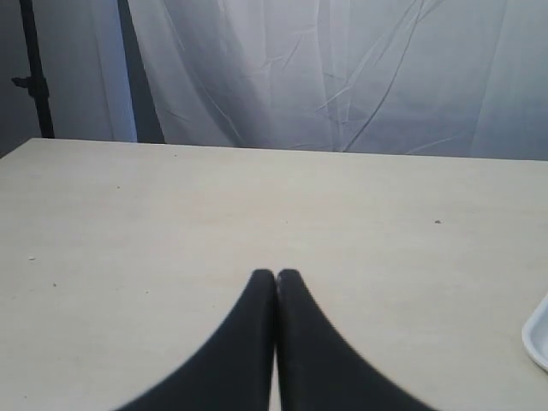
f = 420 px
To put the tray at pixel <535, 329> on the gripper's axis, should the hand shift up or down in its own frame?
down

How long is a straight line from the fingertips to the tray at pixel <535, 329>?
roughly 0.327 m

